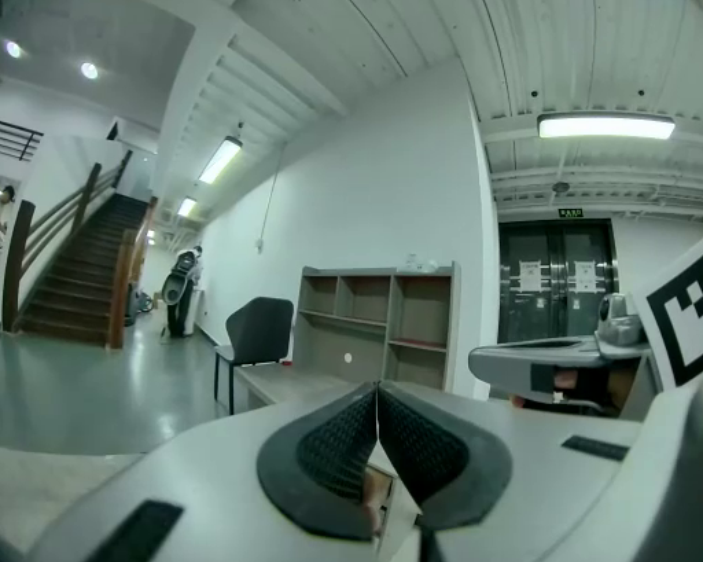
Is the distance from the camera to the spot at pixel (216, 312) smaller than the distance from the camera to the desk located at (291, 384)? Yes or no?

No.

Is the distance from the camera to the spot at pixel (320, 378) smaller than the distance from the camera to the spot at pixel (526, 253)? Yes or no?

Yes.

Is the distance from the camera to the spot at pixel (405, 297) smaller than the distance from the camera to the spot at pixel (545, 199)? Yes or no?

Yes.

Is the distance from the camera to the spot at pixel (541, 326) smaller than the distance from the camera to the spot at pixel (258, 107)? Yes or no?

No.

